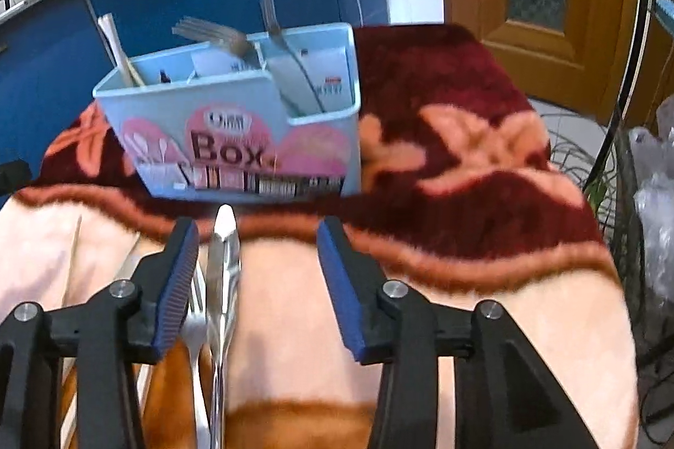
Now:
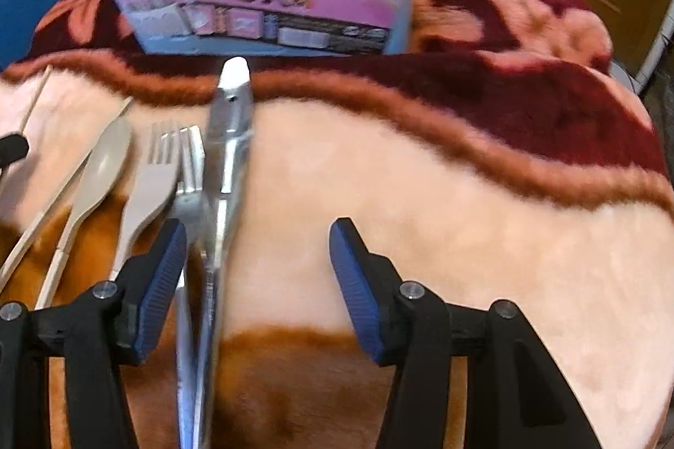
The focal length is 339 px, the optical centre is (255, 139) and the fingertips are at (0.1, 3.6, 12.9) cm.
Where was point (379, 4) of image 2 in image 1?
[333, 160]
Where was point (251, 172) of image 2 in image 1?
[241, 297]
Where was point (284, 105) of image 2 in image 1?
[264, 244]
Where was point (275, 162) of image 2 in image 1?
[259, 288]
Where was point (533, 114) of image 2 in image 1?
[461, 227]
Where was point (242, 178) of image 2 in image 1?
[236, 301]
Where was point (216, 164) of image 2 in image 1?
[216, 289]
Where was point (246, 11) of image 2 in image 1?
[232, 169]
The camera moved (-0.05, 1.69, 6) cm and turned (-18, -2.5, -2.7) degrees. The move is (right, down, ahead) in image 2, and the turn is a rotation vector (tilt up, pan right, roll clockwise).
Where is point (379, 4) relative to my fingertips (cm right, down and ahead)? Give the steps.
Match in image 1: (333, 160)
Lens distortion: too large to triangulate
Depth by eye ≈ 15.5 cm
Right of the camera ≈ 6.4 cm
Down from the camera ≈ -6.9 cm
Offset = (right, down, depth) − fingertips = (6.4, -6.9, 15.5) − (0.1, 3.6, 12.9) = (6.3, -10.5, 2.6) cm
Would closing now pinch that exact spot? no
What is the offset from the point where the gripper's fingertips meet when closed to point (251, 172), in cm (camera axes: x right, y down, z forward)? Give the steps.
Match in image 1: (241, 297)
Lens distortion: small
Without the rotation = (241, 297) rotated by (18, 2.5, 2.7) degrees = (252, 180)
Parallax in y = 180 − 172 = 8 px, too small to triangulate
Depth by eye ≈ 15.3 cm
Right of the camera = (x − centre x) × depth / focal length = (251 − 255) × 15.3 / 339 = -0.2 cm
Down from the camera = (y − centre y) × depth / focal length = (172 − 139) × 15.3 / 339 = 1.5 cm
Offset = (right, down, depth) − fingertips = (-0.2, 1.5, 15.3) − (0.1, 3.6, 12.9) = (-0.3, -2.1, 2.4) cm
Would closing now pinch that exact spot? no
